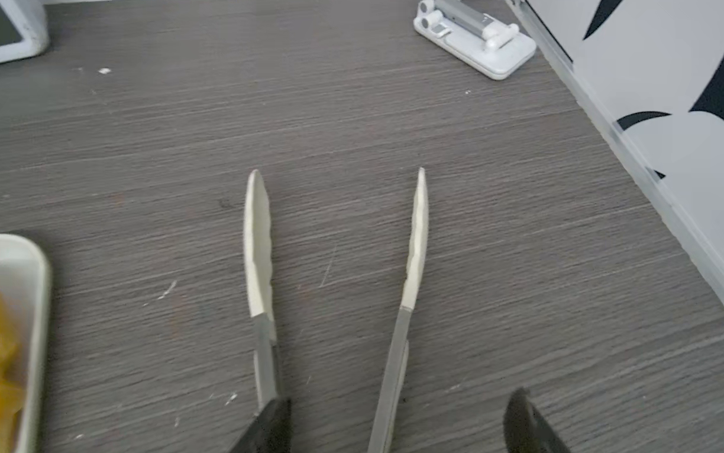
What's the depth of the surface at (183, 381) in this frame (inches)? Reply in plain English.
The surface at (183, 381) appears at a camera distance of 8.7 inches.

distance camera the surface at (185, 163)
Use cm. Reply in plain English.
In this image, the depth of the surface at (185, 163) is roughly 29.6 centimetres.

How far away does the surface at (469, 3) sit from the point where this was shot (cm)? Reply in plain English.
In this image, the depth of the surface at (469, 3) is roughly 40.3 centimetres.

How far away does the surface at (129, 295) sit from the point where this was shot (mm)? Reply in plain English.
From the viewpoint of this photo, the surface at (129, 295) is 246 millimetres away.

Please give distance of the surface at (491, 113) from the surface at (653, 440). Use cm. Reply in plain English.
A string stretched from the surface at (491, 113) to the surface at (653, 440) would measure 23.1 centimetres.

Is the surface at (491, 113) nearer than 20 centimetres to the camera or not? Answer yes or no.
No.

